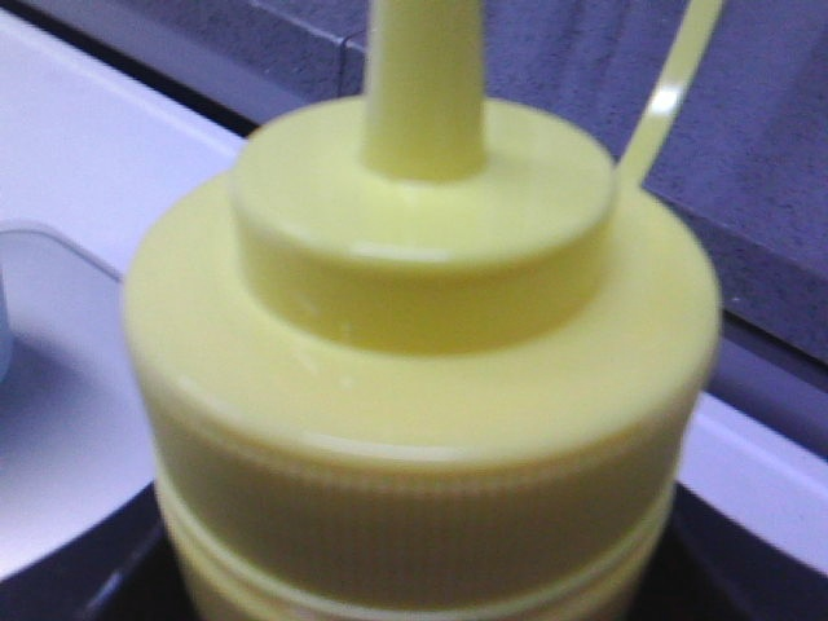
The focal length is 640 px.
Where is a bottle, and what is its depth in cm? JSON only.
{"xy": [423, 337], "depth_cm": 5.9}
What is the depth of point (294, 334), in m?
0.062
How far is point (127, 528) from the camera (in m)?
0.073
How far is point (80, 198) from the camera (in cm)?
35.1
